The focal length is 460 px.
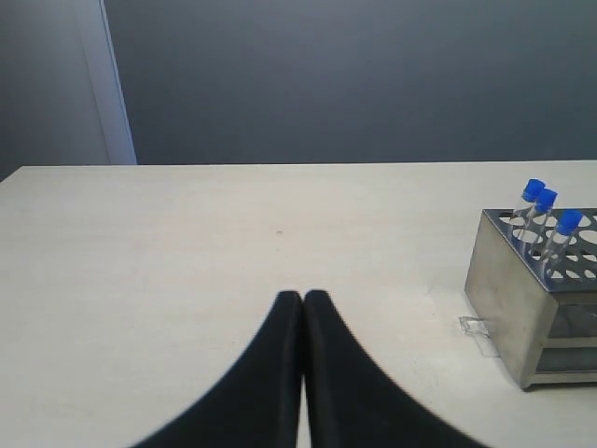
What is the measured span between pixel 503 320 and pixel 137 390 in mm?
289

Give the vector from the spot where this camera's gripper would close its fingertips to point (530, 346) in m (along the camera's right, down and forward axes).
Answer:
(0.164, 0.070, 0.210)

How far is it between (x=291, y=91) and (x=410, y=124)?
0.876ft

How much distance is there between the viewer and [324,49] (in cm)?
90.6

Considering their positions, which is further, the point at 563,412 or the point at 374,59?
the point at 374,59

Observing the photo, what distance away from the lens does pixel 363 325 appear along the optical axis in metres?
0.410

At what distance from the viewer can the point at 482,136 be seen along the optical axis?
100.4cm

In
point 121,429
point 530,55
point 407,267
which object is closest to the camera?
point 121,429

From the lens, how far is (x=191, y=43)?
90.1 cm

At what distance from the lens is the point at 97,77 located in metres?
0.922

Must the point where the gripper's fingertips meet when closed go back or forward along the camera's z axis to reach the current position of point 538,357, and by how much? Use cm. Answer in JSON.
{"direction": "forward", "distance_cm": 21.1}

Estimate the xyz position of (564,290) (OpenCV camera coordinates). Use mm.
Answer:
(177, 58, 306)

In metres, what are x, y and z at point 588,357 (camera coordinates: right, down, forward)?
(0.210, 0.111, 0.334)

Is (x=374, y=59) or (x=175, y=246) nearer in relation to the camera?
(x=175, y=246)

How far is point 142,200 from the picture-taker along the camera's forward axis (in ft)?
2.046

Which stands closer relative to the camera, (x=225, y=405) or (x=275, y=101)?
(x=225, y=405)

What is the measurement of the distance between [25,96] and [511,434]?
1004 mm

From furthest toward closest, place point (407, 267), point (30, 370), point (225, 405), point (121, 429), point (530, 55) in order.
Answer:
point (530, 55) > point (407, 267) > point (30, 370) > point (121, 429) > point (225, 405)

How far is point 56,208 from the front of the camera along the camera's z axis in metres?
0.609

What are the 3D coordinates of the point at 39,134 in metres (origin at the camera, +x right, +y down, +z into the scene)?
(-0.539, -0.143, 0.972)

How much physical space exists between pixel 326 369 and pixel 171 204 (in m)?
0.558

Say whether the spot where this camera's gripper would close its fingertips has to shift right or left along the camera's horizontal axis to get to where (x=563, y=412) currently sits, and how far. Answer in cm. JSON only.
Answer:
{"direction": "right", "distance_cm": 18.7}

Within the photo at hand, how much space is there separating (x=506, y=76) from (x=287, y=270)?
2.332ft

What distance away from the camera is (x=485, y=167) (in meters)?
0.715

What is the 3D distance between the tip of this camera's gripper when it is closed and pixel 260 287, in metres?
0.343

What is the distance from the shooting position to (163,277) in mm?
475

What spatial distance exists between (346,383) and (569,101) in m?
1.076
